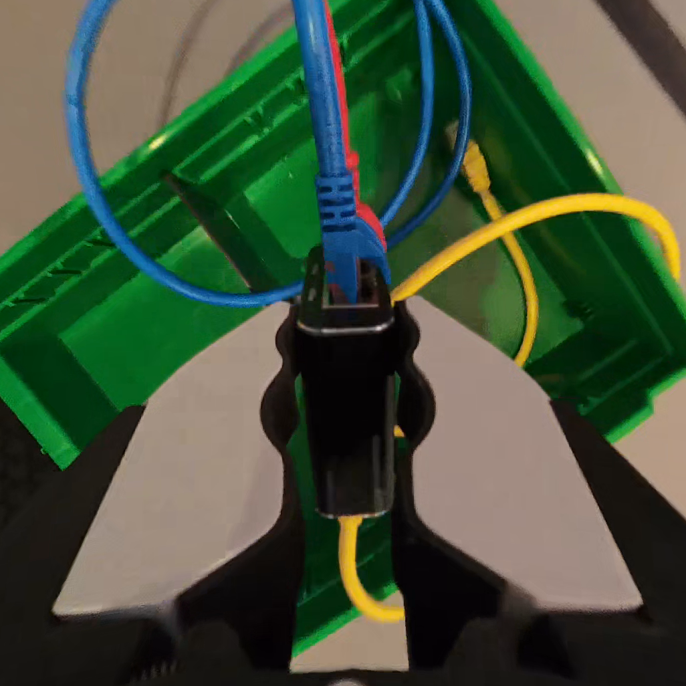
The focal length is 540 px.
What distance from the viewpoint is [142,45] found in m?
0.31

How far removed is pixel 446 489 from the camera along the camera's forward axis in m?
0.08

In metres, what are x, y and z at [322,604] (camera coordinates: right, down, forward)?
(-0.010, 0.124, 0.257)

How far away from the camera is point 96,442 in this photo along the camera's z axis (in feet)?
0.29

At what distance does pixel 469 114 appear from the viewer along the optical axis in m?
0.24

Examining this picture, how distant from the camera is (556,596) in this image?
2.51 inches

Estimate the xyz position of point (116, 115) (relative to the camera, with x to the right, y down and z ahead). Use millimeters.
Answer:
(-131, -132, 314)

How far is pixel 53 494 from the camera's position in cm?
7.9

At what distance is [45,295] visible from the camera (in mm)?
272

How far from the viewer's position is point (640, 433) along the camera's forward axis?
32.9 cm

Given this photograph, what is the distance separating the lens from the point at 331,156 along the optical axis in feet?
0.36
